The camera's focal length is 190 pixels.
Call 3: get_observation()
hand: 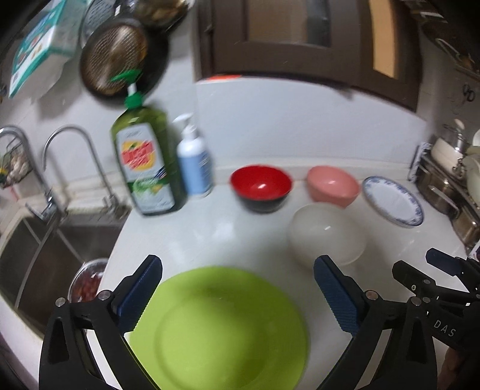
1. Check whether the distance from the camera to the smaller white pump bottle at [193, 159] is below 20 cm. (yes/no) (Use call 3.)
No.
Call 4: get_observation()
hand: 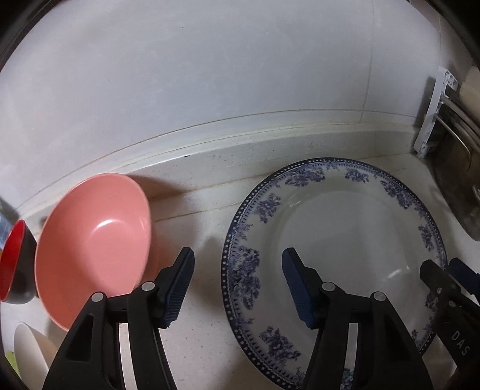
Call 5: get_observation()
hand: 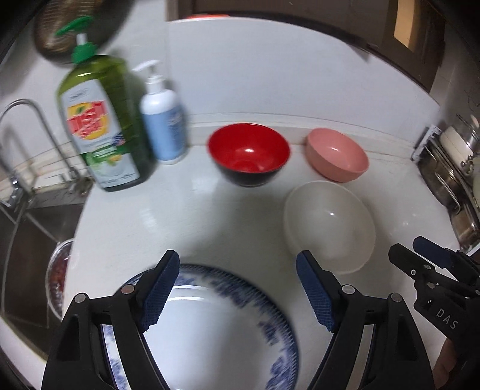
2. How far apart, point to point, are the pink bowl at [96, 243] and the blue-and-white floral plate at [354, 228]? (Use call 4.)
About 22.9 cm.
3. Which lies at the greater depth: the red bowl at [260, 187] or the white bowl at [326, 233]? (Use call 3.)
The red bowl.
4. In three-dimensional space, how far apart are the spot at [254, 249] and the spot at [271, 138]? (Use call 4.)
About 9.3 cm.
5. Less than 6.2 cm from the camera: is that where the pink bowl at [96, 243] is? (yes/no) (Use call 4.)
No.
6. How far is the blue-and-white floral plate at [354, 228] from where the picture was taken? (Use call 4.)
About 13.2 cm.
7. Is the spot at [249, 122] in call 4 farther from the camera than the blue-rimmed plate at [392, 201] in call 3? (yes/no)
No.
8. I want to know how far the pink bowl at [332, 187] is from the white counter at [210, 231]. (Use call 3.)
About 28.9 cm.
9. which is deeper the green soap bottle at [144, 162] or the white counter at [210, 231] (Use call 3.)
The white counter.
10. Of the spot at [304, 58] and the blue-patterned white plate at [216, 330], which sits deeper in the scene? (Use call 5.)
The spot at [304, 58].
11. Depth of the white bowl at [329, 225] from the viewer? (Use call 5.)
About 24.2 cm.
